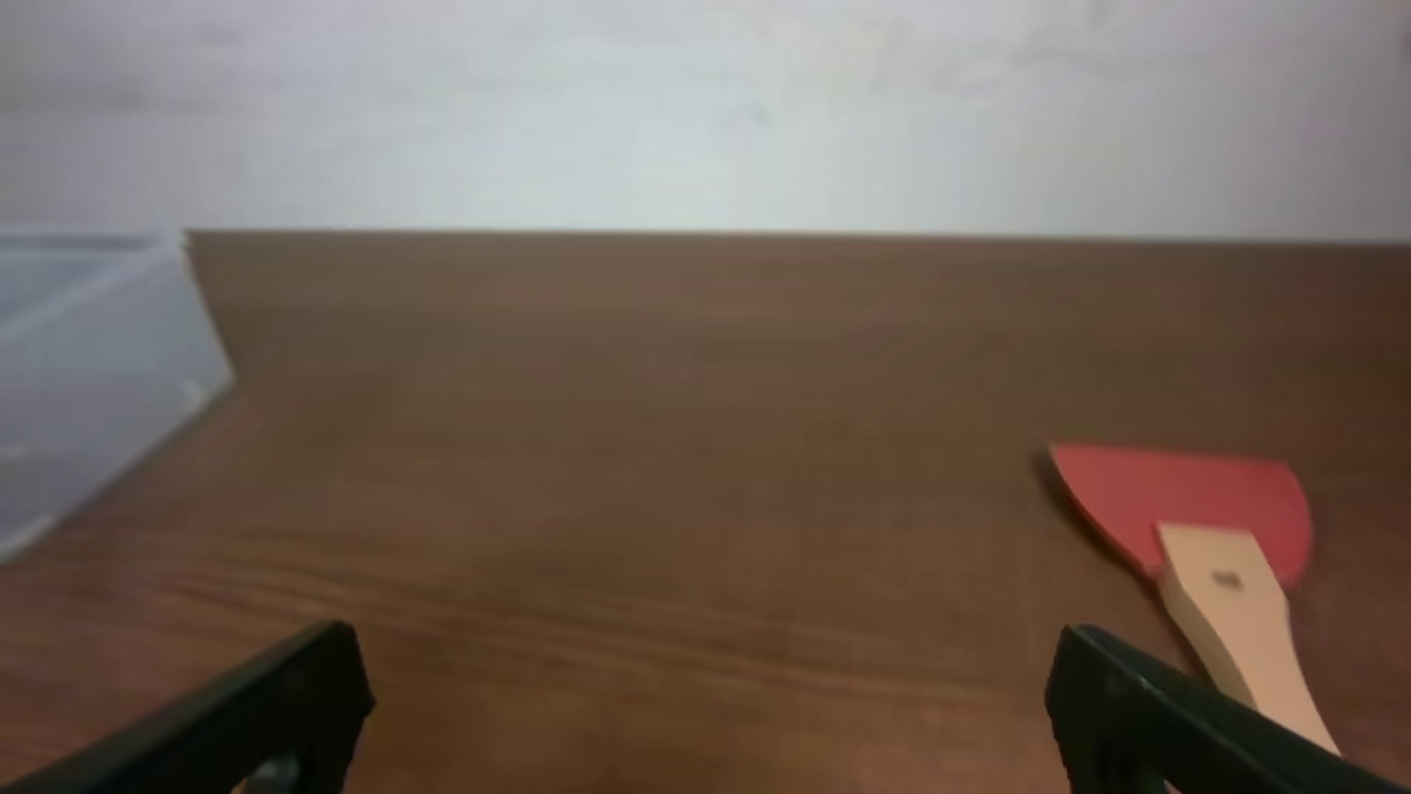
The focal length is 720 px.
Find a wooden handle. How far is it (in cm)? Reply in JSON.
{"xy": [1226, 605], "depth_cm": 25.1}
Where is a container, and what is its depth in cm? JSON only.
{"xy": [115, 365], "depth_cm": 36.7}
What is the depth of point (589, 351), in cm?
45.9
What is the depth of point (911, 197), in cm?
56.3
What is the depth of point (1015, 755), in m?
0.229
